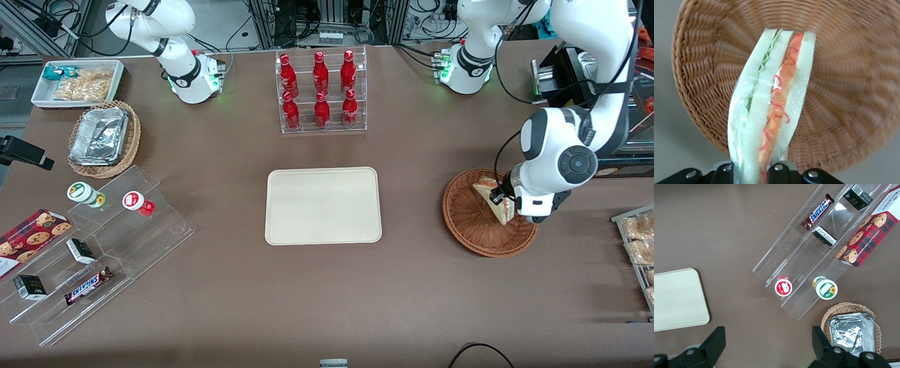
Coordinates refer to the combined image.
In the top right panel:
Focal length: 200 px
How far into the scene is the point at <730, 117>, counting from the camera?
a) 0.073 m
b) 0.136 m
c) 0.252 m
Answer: b)
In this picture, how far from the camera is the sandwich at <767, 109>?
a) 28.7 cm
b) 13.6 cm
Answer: b)
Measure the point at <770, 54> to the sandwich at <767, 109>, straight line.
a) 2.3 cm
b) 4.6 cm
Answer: b)
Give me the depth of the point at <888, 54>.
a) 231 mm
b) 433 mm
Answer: a)
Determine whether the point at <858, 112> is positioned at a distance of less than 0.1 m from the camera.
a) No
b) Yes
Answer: a)
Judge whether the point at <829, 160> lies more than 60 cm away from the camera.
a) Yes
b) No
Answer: b)
